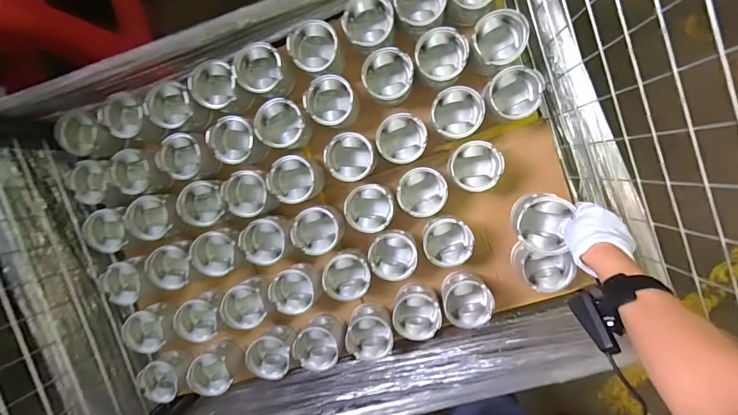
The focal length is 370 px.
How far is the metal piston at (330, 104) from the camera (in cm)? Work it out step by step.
Edge pixels: (302, 103), (358, 103)
Actual span ≈ 10.9 cm
Span in the image = 358 - 302 = 56 px
Distance from the camera = focal length × actual span / span in the image = 370 × 10.9 / 56 = 72.0 cm
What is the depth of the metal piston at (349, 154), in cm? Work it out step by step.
Edge pixels: (323, 157), (375, 157)
Actual span ≈ 10.1 cm
Span in the image = 375 - 323 = 52 px
Distance from the camera = focal length × actual span / span in the image = 370 × 10.1 / 52 = 71.9 cm
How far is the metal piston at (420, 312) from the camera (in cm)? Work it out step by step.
Edge pixels: (417, 284), (417, 341)
Actual span ≈ 11.4 cm
Span in the image = 341 - 284 = 57 px
Distance from the camera = focal length × actual span / span in the image = 370 × 11.4 / 57 = 74.0 cm
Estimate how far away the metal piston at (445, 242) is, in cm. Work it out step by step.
Edge pixels: (422, 241), (474, 241)
Actual span ≈ 10.1 cm
Span in the image = 474 - 422 = 52 px
Distance from the camera = focal length × actual span / span in the image = 370 × 10.1 / 52 = 71.9 cm
